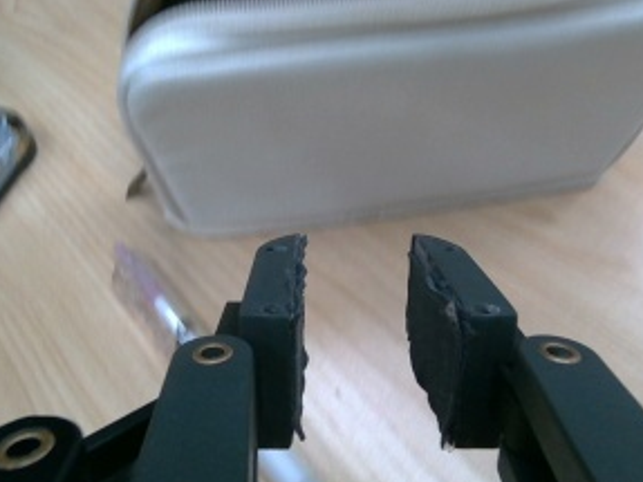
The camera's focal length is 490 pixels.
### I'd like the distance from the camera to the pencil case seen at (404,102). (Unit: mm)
Approximately 163 mm.

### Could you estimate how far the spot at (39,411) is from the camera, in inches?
Roughly 6.8 in.

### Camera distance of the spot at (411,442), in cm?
Its depth is about 16.4 cm.

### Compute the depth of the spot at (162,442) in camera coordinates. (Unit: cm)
Close to 5.3 cm.

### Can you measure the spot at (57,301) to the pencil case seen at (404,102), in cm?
That's roughly 16.0 cm.

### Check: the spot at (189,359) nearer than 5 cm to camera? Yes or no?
No.

